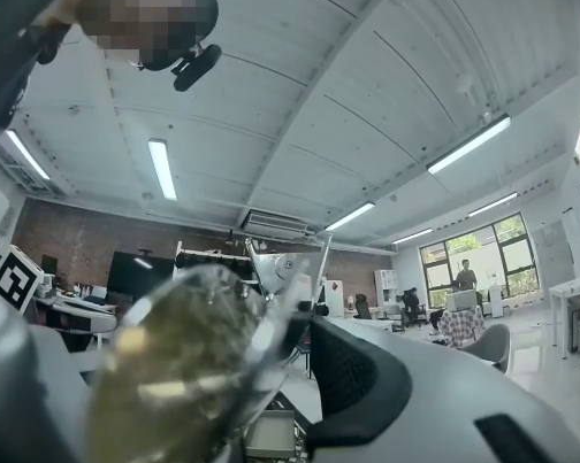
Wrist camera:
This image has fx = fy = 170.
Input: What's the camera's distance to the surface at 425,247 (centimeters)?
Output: I'd say 488.3 cm.
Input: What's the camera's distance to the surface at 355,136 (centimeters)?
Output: I'd say 188.4 cm.
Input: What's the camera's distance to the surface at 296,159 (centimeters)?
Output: I'd say 228.6 cm.
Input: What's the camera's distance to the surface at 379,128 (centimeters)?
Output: I'd say 174.1 cm.
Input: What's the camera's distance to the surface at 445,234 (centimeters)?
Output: I'd say 425.2 cm.
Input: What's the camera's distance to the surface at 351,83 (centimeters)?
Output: I'd say 129.2 cm.
